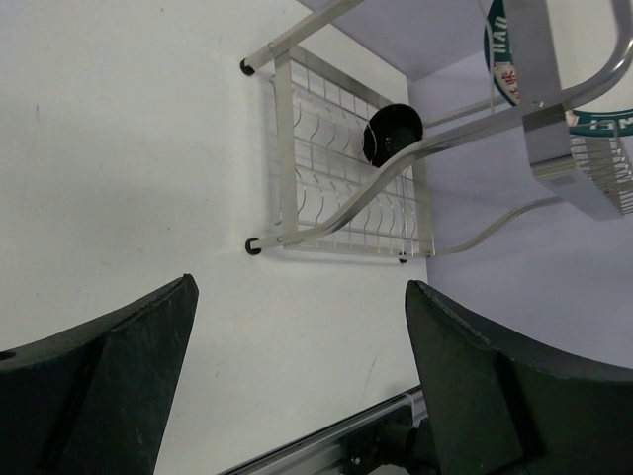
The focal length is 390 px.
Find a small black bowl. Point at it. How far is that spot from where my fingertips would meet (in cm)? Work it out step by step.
Where the fingertips would meet: pixel (299, 286), depth ≈ 14.9 cm
Small black bowl: pixel (394, 128), depth ≈ 67.5 cm
Ahead = object depth - fingertip depth = 67.5 - 14.9 = 52.6 cm
Right of the fingertips ≈ 14.4 cm
Down from the fingertips ≈ -21.3 cm
Total distance = √(ahead² + right² + down²) = √(52.6² + 14.4² + (-21.3)²) = 58.5 cm
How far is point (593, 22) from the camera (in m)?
0.326
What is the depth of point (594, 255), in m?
0.698
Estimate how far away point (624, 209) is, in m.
0.532
